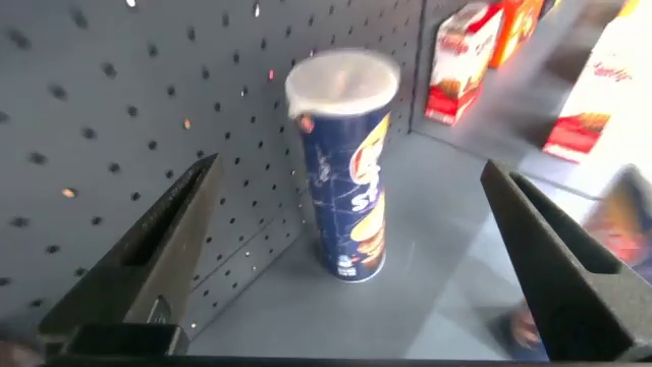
[request] how far away is point column 270, row 201 from point column 364, row 282
A) 75 millimeters
B) 121 millimeters
C) 47 millimeters
D) 194 millimeters
[reply] B) 121 millimeters
[request] how far between point column 499, row 124 and point column 273, row 158
A) 351 millimeters
B) 675 millimeters
C) 1299 millimeters
[reply] A) 351 millimeters
[request] Tell me: point column 273, row 158 or point column 116, row 62, which is nearer the camera?
A) point column 273, row 158
B) point column 116, row 62
[reply] B) point column 116, row 62
[request] Which of point column 364, row 282 and point column 395, row 149 is the camera farther from?
A) point column 395, row 149
B) point column 364, row 282
[reply] A) point column 395, row 149
[request] Say the depth of point column 499, row 124.
A) 977 millimeters
B) 480 millimeters
[reply] B) 480 millimeters
[request] What's the depth of point column 270, row 201 in this frame?
A) 558 millimeters
B) 321 millimeters
[reply] B) 321 millimeters
[request] i need the depth for point column 218, row 97
A) 434 millimeters
B) 237 millimeters
[reply] B) 237 millimeters
